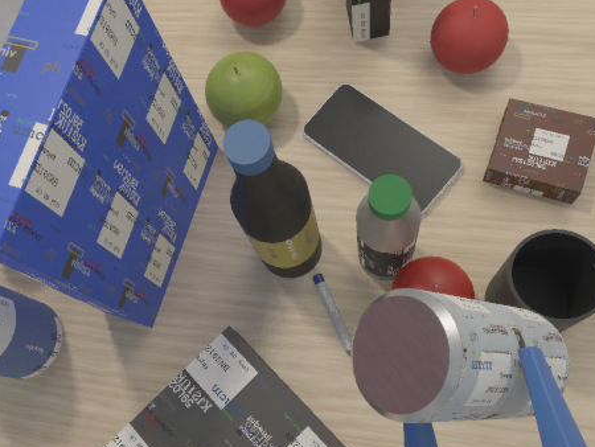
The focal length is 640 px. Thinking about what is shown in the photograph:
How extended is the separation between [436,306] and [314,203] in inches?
12.76

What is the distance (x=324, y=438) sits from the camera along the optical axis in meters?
0.524

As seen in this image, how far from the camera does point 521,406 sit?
35.0cm

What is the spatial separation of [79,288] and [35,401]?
212 millimetres

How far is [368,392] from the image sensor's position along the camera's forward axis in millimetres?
324

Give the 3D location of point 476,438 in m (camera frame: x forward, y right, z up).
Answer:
(0.539, 0.150, -0.180)

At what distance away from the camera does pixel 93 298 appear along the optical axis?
0.469 meters

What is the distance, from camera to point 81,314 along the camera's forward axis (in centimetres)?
61.2

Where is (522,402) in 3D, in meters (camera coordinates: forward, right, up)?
(0.347, 0.120, -0.096)

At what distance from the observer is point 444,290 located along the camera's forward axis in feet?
1.700

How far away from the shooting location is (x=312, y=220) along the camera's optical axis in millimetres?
512

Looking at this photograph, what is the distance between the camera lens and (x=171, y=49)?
0.698 meters

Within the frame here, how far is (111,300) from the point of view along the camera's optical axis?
0.500 meters

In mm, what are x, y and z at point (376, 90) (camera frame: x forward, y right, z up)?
(653, 78, 133)
